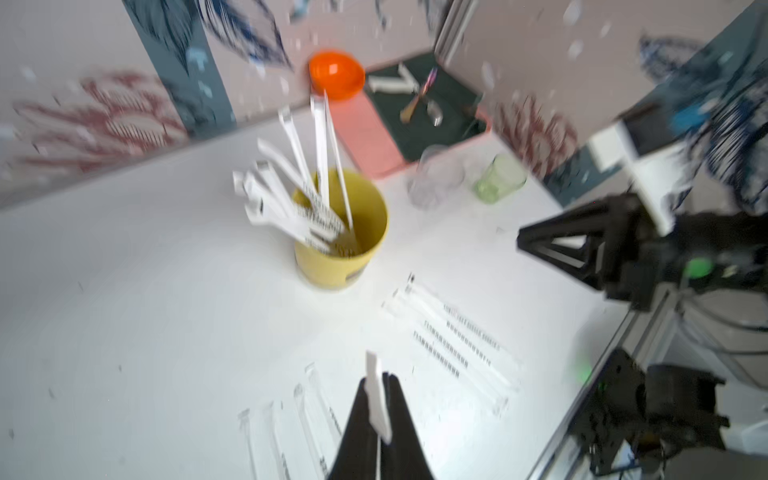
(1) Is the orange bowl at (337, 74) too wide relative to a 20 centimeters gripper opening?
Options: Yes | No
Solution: No
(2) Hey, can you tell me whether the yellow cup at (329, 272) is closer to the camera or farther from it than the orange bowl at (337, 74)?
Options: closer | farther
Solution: closer
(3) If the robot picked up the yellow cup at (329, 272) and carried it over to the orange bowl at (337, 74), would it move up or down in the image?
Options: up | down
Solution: up
